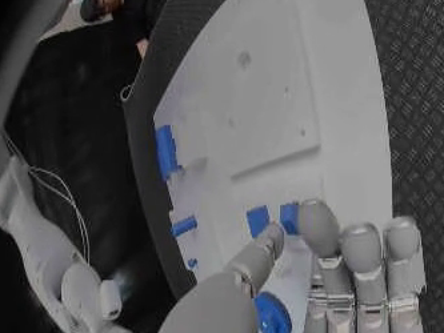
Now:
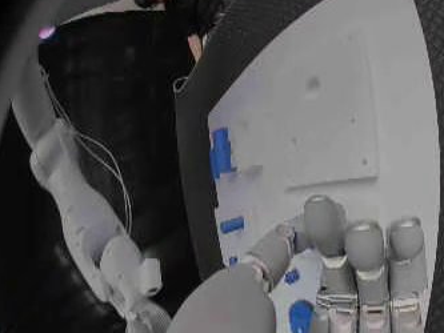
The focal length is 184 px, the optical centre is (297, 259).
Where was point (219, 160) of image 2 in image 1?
[165, 160]
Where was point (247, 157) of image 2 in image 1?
[188, 151]
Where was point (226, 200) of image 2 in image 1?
[179, 201]
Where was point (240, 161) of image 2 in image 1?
[185, 158]
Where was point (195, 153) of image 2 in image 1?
[146, 159]
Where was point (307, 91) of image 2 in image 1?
[240, 69]
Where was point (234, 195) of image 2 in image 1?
[185, 193]
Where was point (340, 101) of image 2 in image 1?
[273, 72]
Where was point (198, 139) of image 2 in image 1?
[147, 144]
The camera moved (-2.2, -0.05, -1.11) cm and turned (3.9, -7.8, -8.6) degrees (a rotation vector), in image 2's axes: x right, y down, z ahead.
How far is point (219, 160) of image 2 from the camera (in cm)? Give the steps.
In image 1: (165, 160)
Lens distortion: too large to triangulate
Depth by eye ≈ 25.4 cm
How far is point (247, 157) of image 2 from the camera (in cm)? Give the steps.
In image 1: (188, 151)
Lens distortion: too large to triangulate
Depth by eye ≈ 22.7 cm
